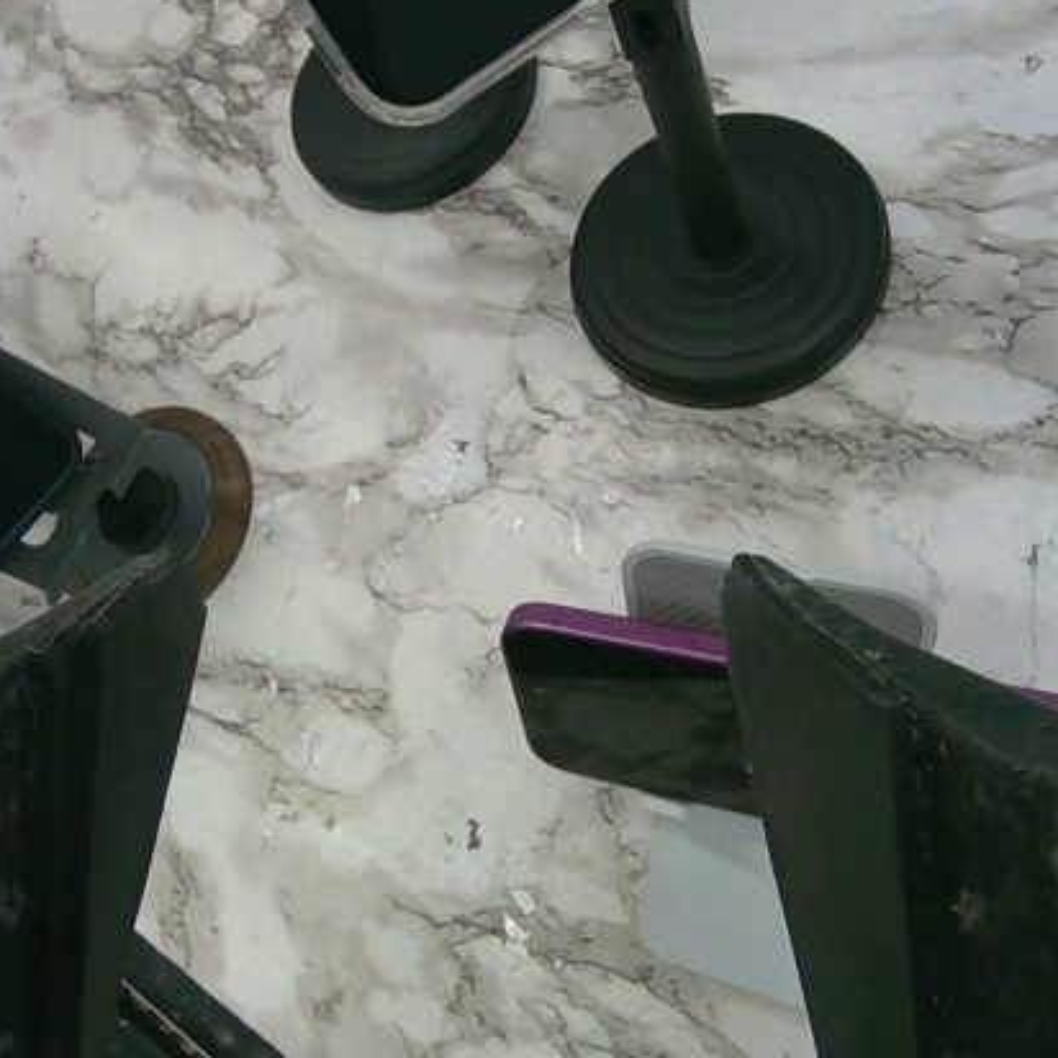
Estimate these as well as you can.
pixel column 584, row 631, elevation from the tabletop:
0.112 meters.
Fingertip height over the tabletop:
0.195 meters.
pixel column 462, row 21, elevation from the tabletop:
0.200 meters.
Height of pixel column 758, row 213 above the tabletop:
0.018 meters.
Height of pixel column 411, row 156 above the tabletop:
0.017 meters.
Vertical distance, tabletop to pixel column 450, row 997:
0.000 meters.
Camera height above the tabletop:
0.332 meters.
